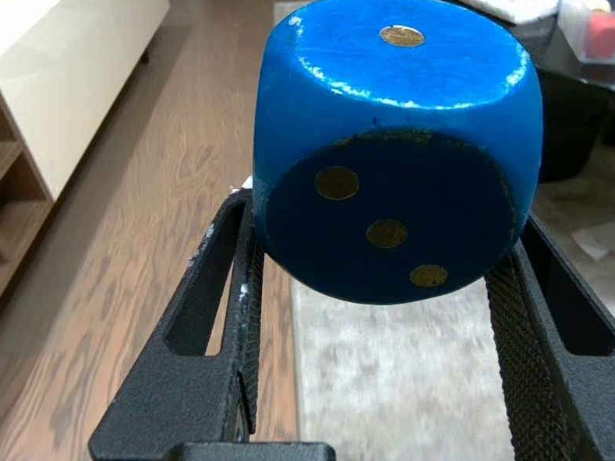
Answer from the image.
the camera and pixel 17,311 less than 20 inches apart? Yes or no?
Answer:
No.
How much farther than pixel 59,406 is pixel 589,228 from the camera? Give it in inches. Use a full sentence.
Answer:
The depth gap between pixel 59,406 and the farther pixel 589,228 is 8.0 inches.
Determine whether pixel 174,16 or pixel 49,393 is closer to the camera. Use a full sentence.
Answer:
Looking at pixel 174,16 and pixel 49,393, what sits nearer the lens is pixel 49,393.
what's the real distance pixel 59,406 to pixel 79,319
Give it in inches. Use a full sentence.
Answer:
The 3D distance between pixel 59,406 and pixel 79,319 comes to 6.9 inches.
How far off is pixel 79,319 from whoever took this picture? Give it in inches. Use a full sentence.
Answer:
The depth of pixel 79,319 is 37.7 inches.
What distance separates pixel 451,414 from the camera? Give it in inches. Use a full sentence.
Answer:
Pixel 451,414 sits 30.4 inches from the camera.
